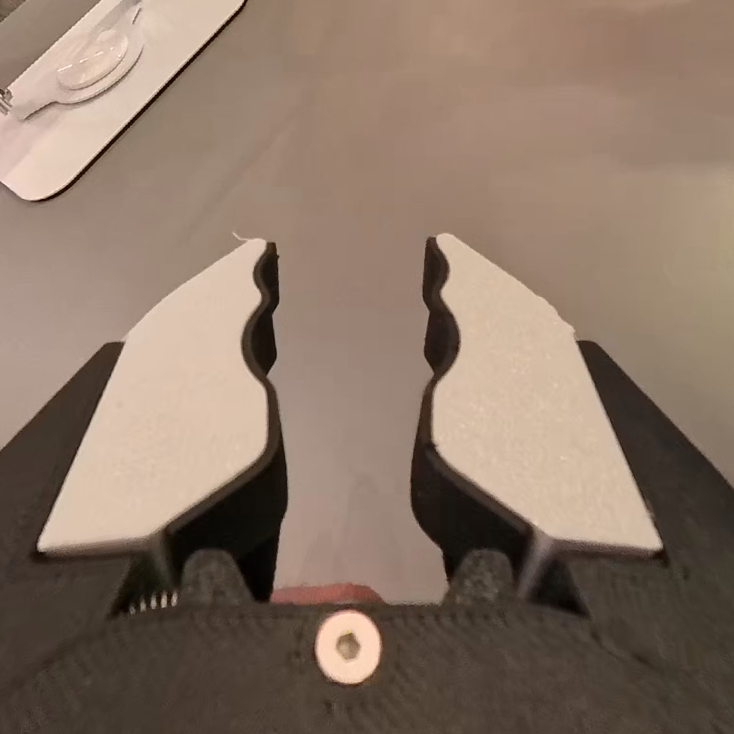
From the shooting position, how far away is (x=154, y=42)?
1.172ft

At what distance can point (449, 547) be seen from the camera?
0.080 metres

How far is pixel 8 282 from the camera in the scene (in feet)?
1.012

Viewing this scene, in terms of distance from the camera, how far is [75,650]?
0.053 metres

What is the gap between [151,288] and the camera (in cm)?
27.1

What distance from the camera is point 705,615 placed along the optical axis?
61 mm

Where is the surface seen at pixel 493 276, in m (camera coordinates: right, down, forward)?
(0.026, -0.020, 0.108)

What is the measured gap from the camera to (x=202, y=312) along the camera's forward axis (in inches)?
3.84

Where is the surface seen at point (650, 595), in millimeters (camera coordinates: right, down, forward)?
(30, 23, 62)

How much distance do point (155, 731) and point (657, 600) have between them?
2.00 inches

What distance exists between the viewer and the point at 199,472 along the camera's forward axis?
7.2 centimetres

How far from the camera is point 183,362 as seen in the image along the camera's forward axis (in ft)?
0.287

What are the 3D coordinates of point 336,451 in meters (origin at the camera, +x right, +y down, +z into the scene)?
(-0.012, 0.030, 0.210)
